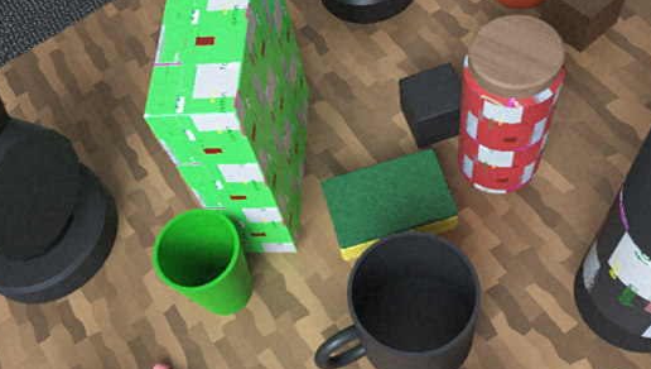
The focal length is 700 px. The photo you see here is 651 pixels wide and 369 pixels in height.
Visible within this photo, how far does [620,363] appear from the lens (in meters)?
0.515

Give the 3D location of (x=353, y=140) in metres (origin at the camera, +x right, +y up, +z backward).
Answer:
(0.025, 0.039, -0.633)

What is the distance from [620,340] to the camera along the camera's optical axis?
507 millimetres

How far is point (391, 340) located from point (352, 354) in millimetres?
39

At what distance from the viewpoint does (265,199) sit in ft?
1.642

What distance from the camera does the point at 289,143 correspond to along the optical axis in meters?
0.562

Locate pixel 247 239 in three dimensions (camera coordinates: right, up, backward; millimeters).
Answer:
(-64, -45, -569)

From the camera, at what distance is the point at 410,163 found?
0.580 m

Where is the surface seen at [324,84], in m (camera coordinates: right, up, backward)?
(-0.001, 0.096, -0.667)

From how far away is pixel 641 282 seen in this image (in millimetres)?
421

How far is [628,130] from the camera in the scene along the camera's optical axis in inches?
23.69

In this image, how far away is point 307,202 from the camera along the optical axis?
0.610 meters

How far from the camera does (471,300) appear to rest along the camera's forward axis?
50.4 cm
